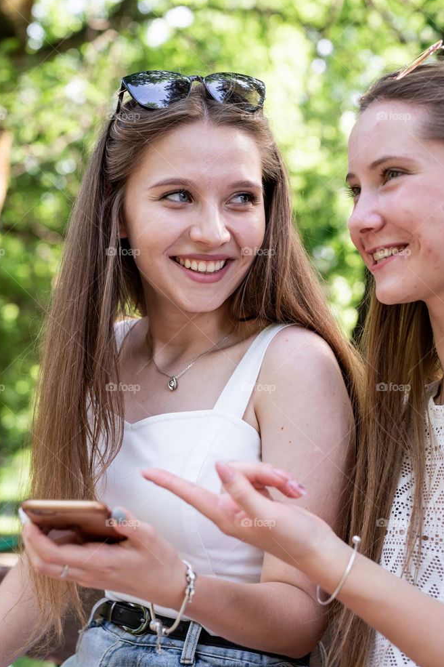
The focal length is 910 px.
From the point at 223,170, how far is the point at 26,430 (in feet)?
3.22

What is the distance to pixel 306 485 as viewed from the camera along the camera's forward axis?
6.79 feet

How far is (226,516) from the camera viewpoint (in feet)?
5.05

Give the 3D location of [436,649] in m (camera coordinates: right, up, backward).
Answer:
(0.37, -0.54, -1.55)

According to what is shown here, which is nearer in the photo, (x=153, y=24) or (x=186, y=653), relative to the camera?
(x=186, y=653)

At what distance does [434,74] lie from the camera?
2012mm

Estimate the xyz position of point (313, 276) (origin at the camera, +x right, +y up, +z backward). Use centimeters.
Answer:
(25, 16, -255)

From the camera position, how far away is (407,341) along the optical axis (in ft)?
7.12

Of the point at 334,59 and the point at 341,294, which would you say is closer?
the point at 341,294

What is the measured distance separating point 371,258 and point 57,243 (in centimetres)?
714

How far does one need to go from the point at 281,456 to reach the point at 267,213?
30.3 inches

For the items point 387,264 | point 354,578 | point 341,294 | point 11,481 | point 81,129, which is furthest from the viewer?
point 11,481

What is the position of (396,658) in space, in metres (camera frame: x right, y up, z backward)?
(0.36, -0.66, -1.85)

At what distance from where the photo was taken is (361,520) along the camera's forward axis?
204 cm

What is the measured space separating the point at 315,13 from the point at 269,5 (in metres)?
0.61

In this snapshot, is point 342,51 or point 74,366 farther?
point 342,51

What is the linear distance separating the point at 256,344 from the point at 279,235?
0.35 metres

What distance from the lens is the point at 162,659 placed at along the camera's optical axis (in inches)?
79.8

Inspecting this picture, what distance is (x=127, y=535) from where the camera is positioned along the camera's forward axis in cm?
149

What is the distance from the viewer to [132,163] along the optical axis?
248 cm

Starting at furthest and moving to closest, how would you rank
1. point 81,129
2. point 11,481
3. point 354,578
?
point 11,481, point 81,129, point 354,578

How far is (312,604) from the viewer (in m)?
1.98

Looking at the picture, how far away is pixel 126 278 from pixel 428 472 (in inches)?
44.2
